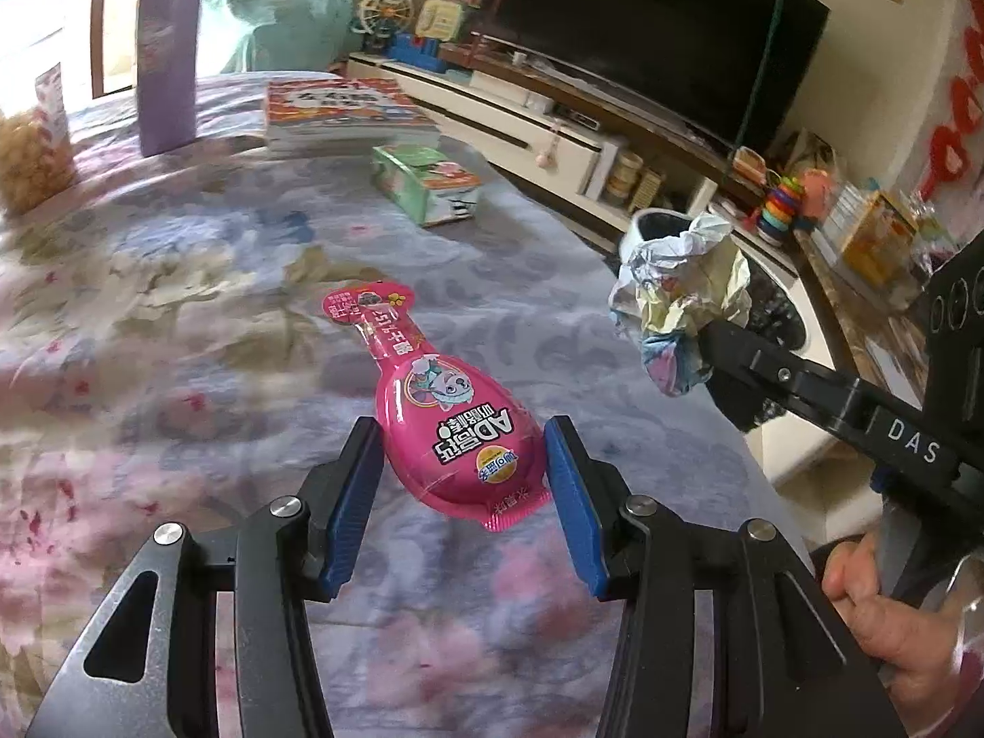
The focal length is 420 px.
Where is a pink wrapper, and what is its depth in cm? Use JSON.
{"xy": [464, 448], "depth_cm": 10.6}
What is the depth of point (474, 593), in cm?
12.8
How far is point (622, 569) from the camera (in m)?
0.064
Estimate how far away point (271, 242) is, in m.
0.230
